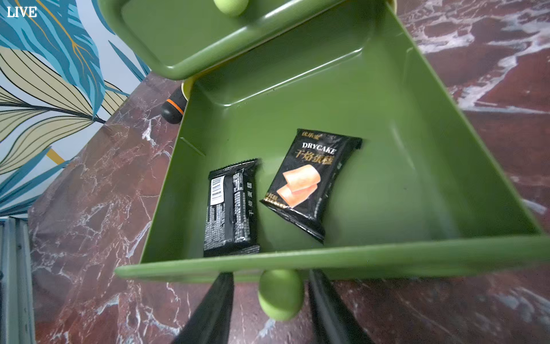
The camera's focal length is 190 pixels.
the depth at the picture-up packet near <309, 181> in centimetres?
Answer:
About 14.1 centimeters
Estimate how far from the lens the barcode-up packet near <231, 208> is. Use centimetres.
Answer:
About 16.1 centimeters
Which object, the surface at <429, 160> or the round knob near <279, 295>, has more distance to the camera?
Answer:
The surface at <429, 160>
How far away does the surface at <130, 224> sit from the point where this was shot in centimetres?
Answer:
About 24.1 centimeters
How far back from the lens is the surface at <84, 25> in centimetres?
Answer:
About 45.1 centimeters
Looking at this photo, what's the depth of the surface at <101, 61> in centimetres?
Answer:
About 48.7 centimeters
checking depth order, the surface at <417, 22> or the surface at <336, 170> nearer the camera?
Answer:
The surface at <336, 170>
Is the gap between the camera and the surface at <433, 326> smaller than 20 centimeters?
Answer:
Yes
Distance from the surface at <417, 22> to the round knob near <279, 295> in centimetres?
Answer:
About 26.9 centimeters
